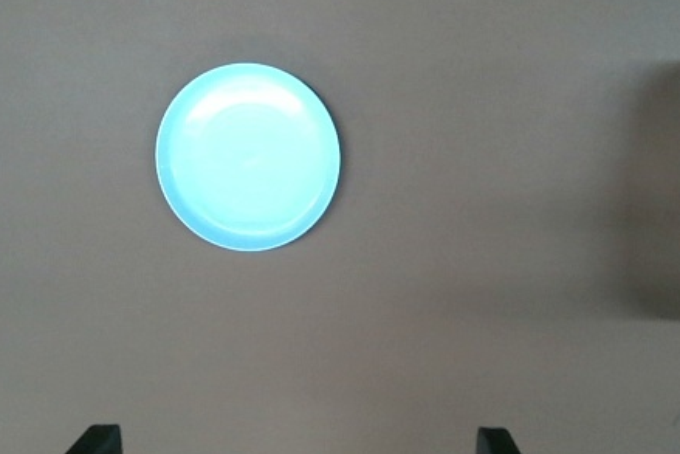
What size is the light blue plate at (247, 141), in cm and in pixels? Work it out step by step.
Actual span ≈ 18.5 cm
Edge pixels: (181, 91), (314, 223)
Span in pixels = √((314 − 181)² + (223 − 91)²) = 187 px
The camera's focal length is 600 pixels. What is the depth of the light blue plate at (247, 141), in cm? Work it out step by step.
Distance from the camera = focal length × actual span / span in pixels = 600 × 18.5 / 187 = 59.4 cm
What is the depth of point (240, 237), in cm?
61.7
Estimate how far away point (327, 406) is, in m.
0.651
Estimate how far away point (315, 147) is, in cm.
59.9
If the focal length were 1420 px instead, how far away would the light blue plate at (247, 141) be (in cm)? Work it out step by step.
Distance from the camera = focal length × actual span / span in pixels = 1420 × 18.5 / 187 = 140.5 cm
